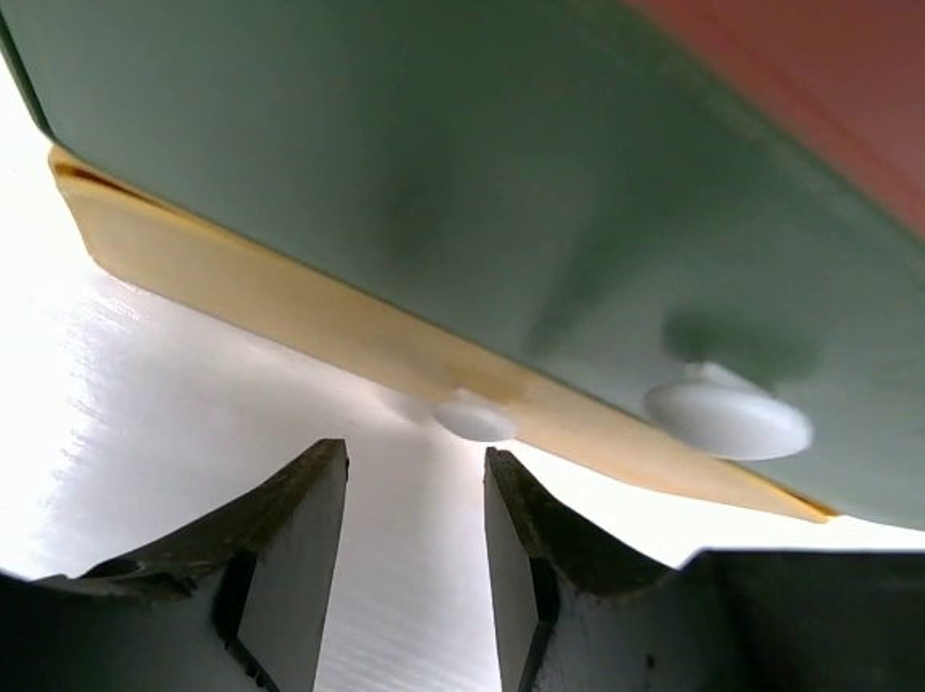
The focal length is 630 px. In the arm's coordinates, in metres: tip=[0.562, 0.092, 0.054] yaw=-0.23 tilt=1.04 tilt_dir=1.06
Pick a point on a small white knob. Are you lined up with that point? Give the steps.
Small white knob: pixel (476, 420)
Where the gripper would land if lowered straight down: (360, 458)
Gap right in the image: about 0.014 m
Gap up in the image: about 0.009 m
Image right, in the arm's axes = (cos(yaw), sin(yaw)) = (cos(-0.23), sin(-0.23)) = (0.974, -0.228)
Image up, in the arm's axes = (-sin(yaw), cos(yaw)) = (0.228, 0.974)
Move = gap right * image right + gap up * image up = 0.014 * (0.974, -0.228) + 0.009 * (0.228, 0.974) = (0.016, 0.006) m
New position = tip + move = (0.562, 0.092) + (0.016, 0.006) = (0.578, 0.098) m
Length of the move = sqrt(0.016^2 + 0.006^2) = 0.017 m
Lined up (within 0.02 m)? 0.017 < 0.02, so yes
